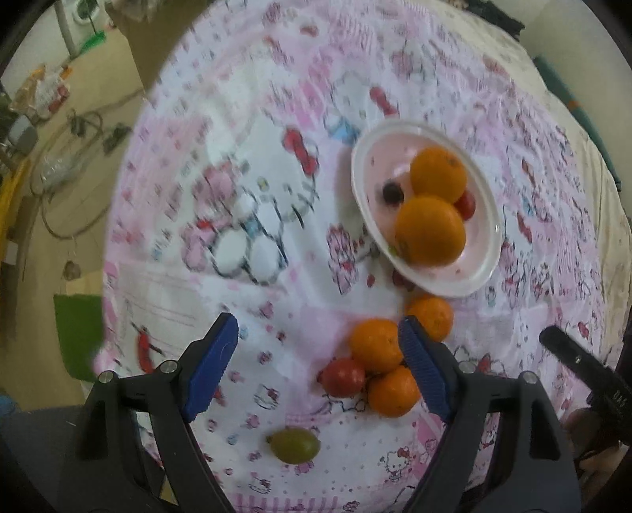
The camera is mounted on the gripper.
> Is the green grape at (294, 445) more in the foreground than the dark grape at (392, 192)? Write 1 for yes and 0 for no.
1
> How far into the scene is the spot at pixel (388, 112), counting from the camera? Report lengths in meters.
0.25 meters
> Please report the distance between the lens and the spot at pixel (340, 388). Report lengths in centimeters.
15 centimeters
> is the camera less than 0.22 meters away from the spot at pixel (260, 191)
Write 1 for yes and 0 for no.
1
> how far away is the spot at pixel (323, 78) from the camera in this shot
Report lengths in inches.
9 inches
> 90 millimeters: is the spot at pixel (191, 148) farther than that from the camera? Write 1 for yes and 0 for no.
1
